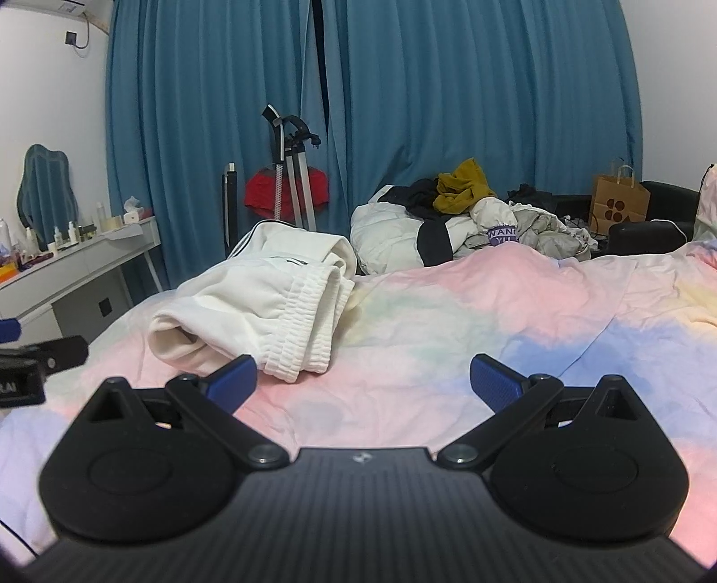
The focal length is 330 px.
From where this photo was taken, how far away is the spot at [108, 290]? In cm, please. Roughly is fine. 170
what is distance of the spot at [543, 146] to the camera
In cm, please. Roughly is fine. 145
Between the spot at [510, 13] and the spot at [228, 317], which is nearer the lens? spot at [228, 317]
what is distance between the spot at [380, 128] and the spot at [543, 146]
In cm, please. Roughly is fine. 86
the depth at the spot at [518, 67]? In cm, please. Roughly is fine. 133
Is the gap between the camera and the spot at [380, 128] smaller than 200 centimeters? yep
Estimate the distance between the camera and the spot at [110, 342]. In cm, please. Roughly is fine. 51
